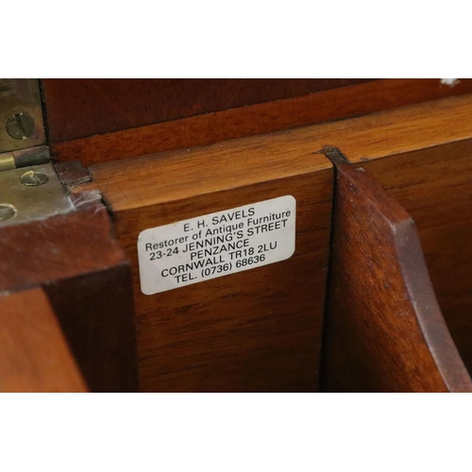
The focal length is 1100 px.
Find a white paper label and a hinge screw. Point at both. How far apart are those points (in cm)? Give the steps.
White paper label: at (217, 244), depth: about 30.8 cm
Hinge screw: at (20, 126), depth: about 29.3 cm
Gap across the image: about 6.1 cm
Depth gap = 30.8 - 29.3 = 1.5 cm
Distance = sqrt(gap across the image^2 + depth gap^2) = sqrt(6.1^2 + 1.5^2) = 6.3 cm
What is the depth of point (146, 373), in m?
0.327
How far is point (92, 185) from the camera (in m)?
0.296
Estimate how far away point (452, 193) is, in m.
0.330
